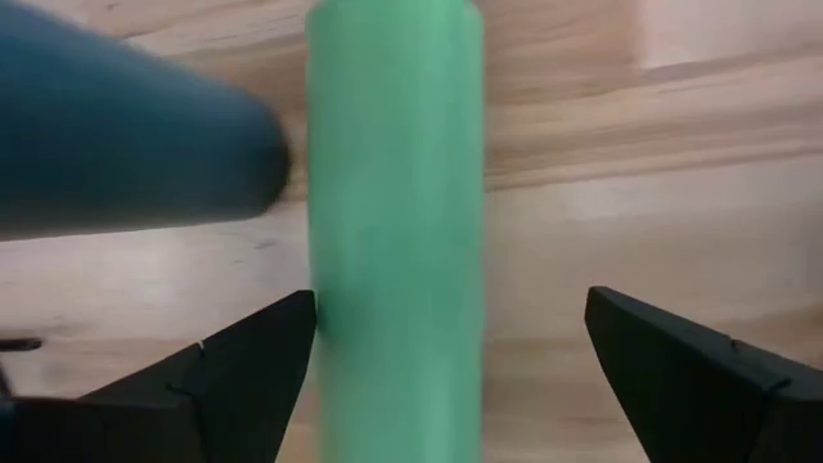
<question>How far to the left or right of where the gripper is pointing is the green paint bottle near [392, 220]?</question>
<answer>17 mm to the left</answer>
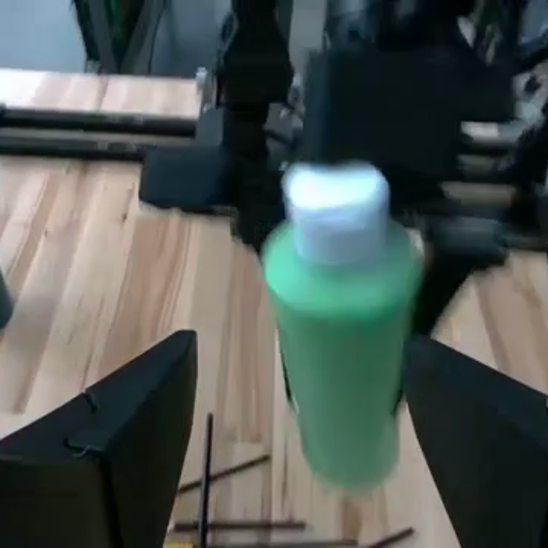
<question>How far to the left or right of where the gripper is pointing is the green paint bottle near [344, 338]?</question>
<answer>15 mm to the right</answer>
